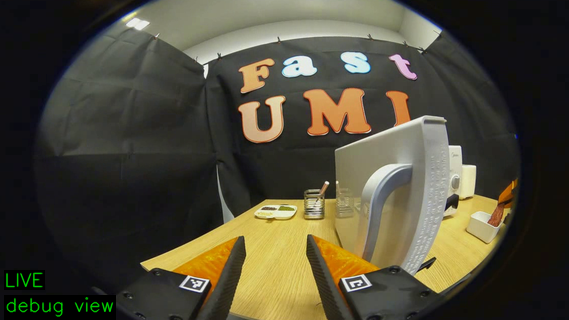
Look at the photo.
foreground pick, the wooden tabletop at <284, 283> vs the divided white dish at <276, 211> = the wooden tabletop
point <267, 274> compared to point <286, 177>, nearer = point <267, 274>
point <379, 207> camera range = 4 in
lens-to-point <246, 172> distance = 41 in
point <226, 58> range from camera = 43 in
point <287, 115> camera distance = 36 in
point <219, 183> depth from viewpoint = 41 in
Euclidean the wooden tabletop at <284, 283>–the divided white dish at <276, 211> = 17 in
